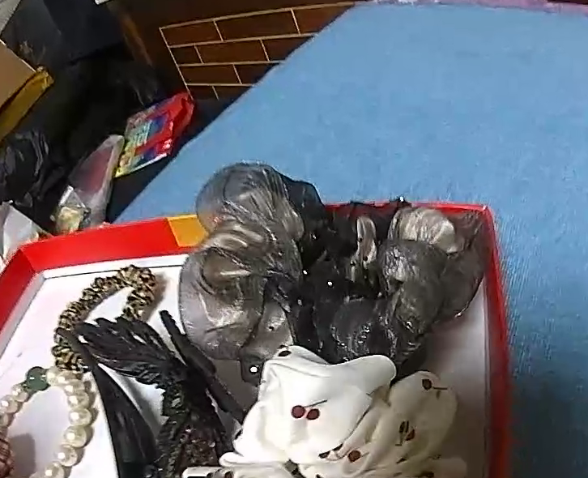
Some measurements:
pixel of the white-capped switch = not found
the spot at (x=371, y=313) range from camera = 14.3 cm
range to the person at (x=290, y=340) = not visible
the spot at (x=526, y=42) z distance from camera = 39.8 cm
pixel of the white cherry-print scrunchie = (x=334, y=450)
